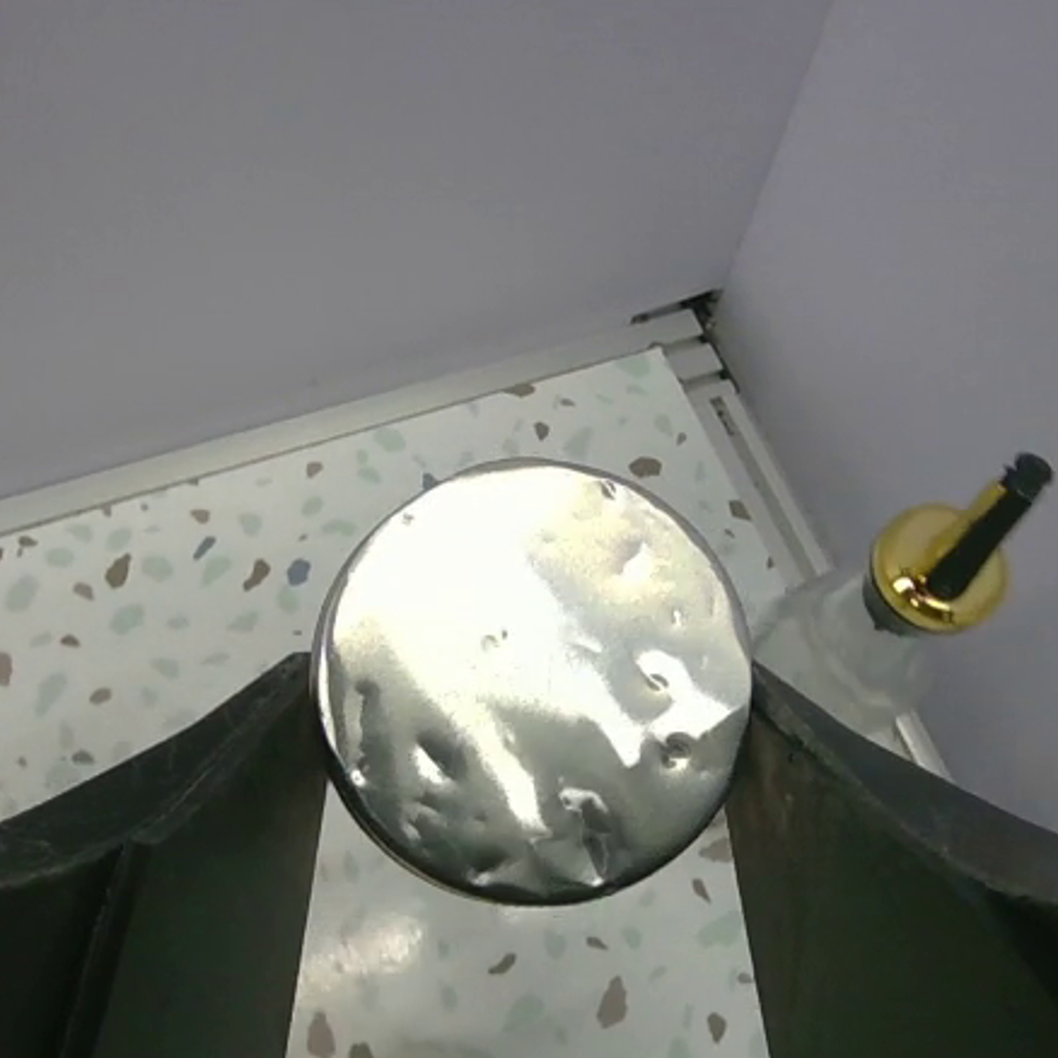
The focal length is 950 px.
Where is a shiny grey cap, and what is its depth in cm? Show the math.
Location: (532, 658)
Edge pixels: (477, 893), (583, 469)
Span in the image = sqrt((583 - 477)^2 + (893 - 469)^2) = 437 px
Physical span ≈ 5.5 cm
Distance from the camera = focal length * physical span / span in the image = 950 * 5.5 / 437 = 12.0 cm
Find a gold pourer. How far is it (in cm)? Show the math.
Location: (936, 561)
Edge pixels: (944, 506), (995, 610)
Span in the image = sqrt((995 - 944)^2 + (610 - 506)^2) = 116 px
Physical span ≈ 3.0 cm
Distance from the camera = focal length * physical span / span in the image = 950 * 3.0 / 116 = 24.6 cm
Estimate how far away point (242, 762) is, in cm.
10.4
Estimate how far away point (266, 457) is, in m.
0.548
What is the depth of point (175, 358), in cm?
49.4
